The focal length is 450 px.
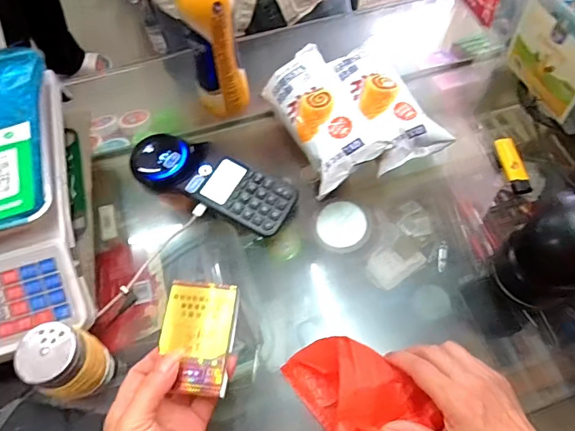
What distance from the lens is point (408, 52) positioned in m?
0.84

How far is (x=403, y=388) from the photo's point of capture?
1.346 ft

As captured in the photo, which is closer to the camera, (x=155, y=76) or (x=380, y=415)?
(x=380, y=415)

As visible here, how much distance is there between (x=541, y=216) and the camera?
0.40m

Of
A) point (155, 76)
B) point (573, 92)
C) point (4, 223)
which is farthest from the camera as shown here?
point (155, 76)

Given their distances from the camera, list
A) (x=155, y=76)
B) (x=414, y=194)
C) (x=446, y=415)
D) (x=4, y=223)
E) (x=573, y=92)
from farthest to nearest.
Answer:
1. (x=155, y=76)
2. (x=414, y=194)
3. (x=573, y=92)
4. (x=4, y=223)
5. (x=446, y=415)

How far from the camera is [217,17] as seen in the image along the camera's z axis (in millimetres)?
479

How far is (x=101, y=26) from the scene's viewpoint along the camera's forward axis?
223.0 centimetres

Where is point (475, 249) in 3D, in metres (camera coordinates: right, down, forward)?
(0.322, 0.058, 0.761)

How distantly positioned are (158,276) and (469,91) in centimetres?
58.2

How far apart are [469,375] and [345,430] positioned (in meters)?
0.12

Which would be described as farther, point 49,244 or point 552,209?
point 49,244

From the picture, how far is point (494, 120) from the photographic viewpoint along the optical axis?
79.3cm

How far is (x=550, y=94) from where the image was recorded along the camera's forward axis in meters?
0.57

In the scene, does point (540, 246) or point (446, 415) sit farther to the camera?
point (540, 246)

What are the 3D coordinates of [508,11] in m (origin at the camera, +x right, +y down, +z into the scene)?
(0.310, -0.286, 0.620)

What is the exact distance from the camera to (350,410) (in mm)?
382

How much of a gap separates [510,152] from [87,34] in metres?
2.27

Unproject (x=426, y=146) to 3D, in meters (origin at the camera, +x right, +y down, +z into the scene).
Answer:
(0.173, -0.086, 0.553)

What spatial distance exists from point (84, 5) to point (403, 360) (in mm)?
2380

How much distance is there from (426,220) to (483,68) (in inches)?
10.44

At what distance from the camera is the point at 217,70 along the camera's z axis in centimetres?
54.2

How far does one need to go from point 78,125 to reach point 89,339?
1.018ft
